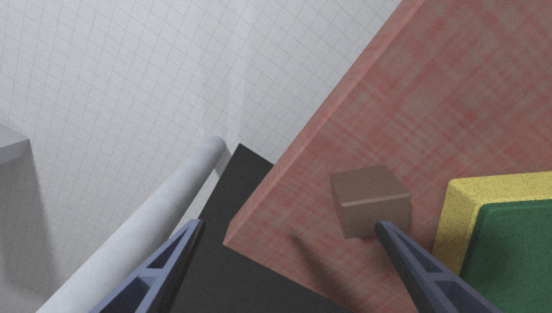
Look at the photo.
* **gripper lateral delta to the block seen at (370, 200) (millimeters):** right by 42
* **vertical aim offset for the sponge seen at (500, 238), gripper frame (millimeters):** down by 28
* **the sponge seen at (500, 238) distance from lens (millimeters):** 119
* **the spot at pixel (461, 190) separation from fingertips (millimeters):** 113
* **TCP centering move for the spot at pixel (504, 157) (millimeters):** right by 134; up by 6
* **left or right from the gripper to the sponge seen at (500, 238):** right
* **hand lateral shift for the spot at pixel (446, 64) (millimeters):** right by 83
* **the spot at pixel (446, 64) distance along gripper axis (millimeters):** 55
